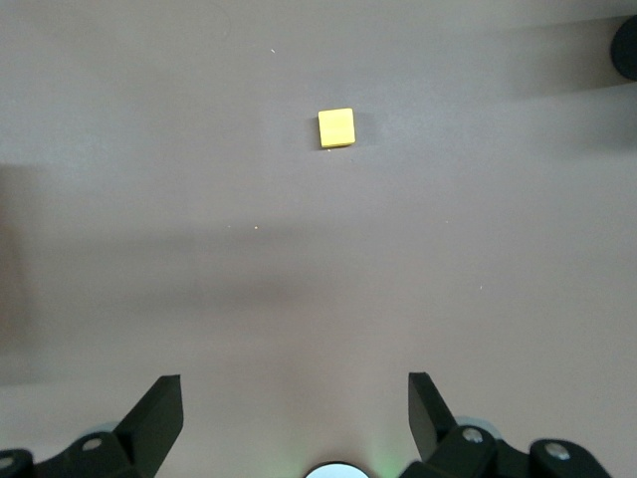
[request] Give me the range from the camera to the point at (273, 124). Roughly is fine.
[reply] It's 24 in away.
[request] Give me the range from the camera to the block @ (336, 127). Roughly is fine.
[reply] It's 22 in away.
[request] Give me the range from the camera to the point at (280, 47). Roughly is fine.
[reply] It's 23 in away.
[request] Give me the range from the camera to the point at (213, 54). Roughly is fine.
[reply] It's 23 in away.
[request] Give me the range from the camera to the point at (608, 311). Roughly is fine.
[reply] It's 26 in away.
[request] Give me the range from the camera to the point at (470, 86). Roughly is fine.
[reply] It's 23 in away.
